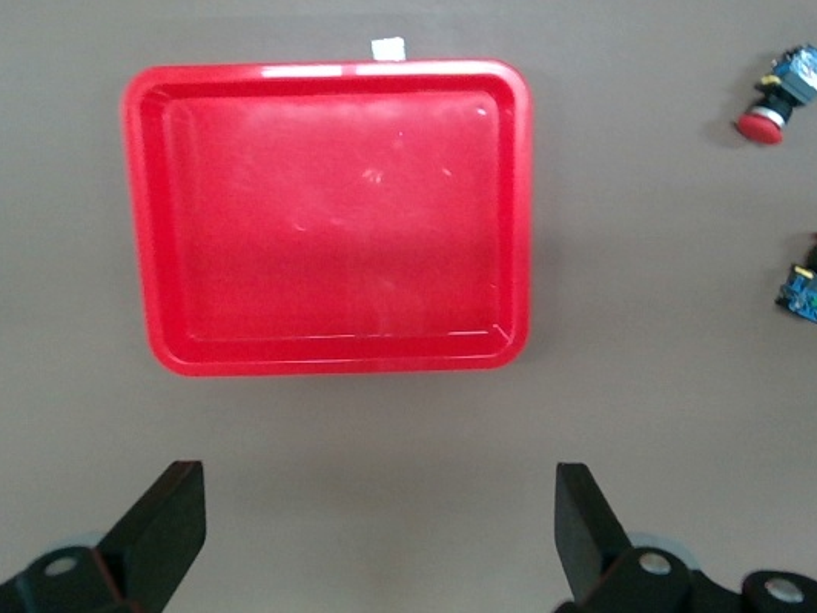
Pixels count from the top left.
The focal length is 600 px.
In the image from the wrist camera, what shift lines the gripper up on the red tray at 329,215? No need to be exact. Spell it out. Left three inches / up two inches
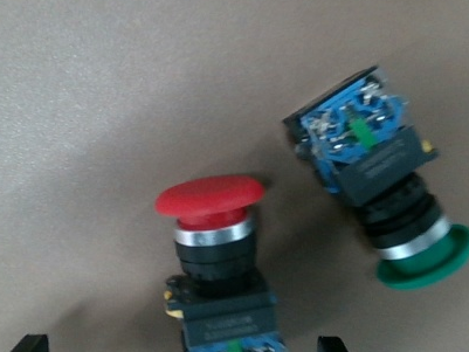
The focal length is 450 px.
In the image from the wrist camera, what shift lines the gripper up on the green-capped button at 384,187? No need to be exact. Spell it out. Right three inches / up two inches
